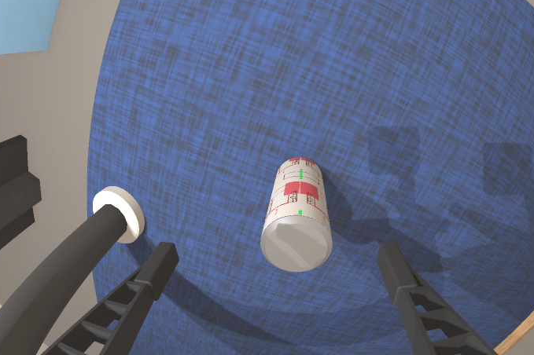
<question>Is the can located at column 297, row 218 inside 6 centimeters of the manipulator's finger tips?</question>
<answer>No</answer>
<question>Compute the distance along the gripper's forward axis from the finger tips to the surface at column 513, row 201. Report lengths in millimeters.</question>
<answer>~194 millimeters</answer>
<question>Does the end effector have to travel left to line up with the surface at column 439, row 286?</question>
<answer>No</answer>
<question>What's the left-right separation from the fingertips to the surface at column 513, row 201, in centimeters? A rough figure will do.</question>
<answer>Right 35 centimeters</answer>
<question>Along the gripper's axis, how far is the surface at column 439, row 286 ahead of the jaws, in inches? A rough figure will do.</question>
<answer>~8 inches</answer>
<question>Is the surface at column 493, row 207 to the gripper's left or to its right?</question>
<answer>Right</answer>
